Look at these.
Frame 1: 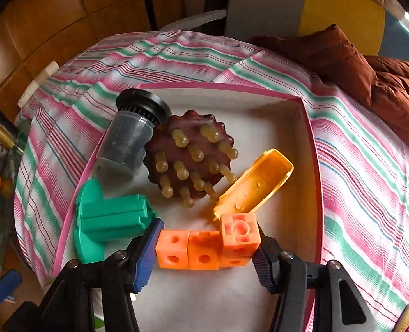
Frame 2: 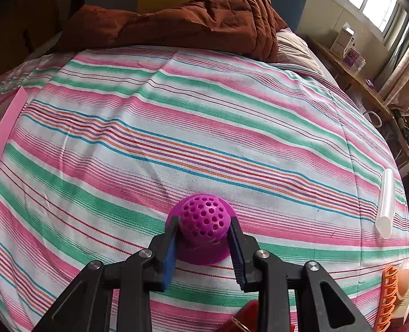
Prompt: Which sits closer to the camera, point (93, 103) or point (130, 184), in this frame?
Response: That would be point (130, 184).

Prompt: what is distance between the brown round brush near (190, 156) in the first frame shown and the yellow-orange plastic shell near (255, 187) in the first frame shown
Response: It's about 5.1 centimetres.

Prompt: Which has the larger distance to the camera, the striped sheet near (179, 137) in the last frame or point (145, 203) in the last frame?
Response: My answer is the striped sheet near (179, 137) in the last frame.

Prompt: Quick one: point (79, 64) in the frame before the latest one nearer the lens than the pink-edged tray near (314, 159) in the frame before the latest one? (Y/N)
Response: N

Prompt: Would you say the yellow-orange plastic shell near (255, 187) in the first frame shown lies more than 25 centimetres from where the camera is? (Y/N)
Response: N

